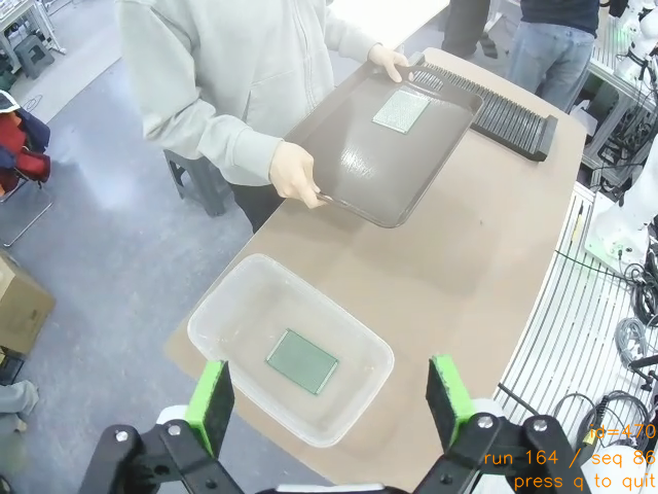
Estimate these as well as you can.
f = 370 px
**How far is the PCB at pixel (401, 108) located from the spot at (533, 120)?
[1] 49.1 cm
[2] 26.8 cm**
1

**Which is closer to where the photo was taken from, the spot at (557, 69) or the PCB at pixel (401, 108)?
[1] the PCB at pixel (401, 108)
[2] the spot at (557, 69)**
1

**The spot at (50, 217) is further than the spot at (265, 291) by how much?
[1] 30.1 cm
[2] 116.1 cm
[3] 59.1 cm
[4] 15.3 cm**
2

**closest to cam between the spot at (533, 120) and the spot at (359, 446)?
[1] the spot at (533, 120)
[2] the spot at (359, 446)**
2

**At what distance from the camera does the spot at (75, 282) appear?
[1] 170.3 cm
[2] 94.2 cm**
1

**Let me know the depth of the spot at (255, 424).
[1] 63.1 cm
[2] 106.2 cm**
1

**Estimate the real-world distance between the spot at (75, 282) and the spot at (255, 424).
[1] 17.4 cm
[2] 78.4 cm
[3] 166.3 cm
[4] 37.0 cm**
3

